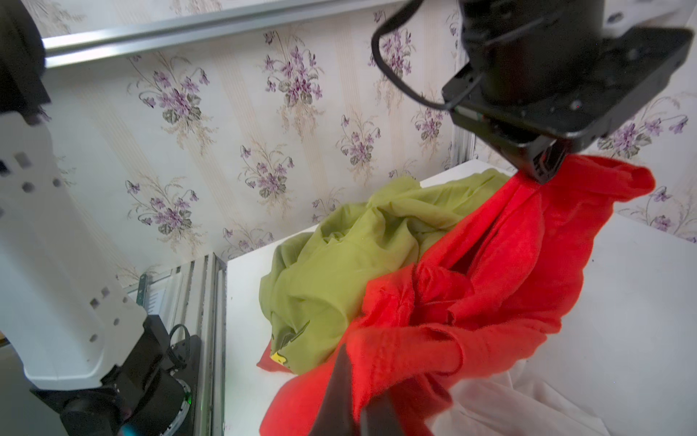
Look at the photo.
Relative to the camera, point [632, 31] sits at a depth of 0.122 meters.
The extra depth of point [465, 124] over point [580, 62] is 0.063 meters.
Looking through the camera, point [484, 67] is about 0.132 meters away.
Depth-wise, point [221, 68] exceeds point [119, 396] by 0.228 meters.
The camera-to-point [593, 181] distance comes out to 0.187 meters.
